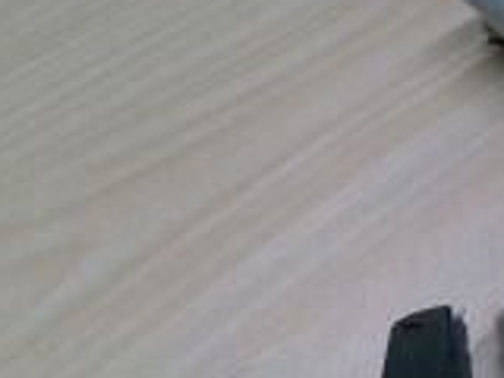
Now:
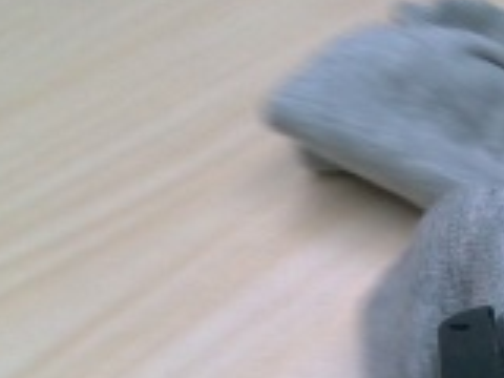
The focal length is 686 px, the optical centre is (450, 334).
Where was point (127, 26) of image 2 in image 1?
out of view
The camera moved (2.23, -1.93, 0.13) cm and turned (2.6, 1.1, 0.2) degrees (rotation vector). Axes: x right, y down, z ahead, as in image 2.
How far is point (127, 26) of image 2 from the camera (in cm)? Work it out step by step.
In image 1: out of view, so can't triangulate
Depth ≈ 24.9 cm
